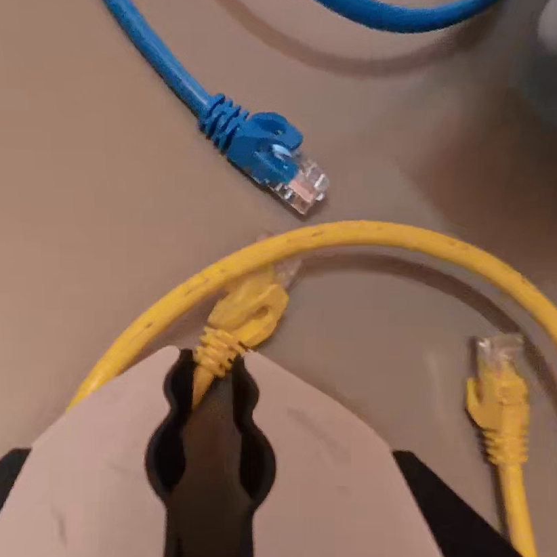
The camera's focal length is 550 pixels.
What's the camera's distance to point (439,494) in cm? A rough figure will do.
8 cm
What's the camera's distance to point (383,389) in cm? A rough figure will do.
17 cm
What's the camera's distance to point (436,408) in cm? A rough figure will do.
17 cm
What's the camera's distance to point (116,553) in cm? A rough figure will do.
7 cm
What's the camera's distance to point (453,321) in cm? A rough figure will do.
18 cm
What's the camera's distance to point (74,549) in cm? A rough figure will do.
7 cm
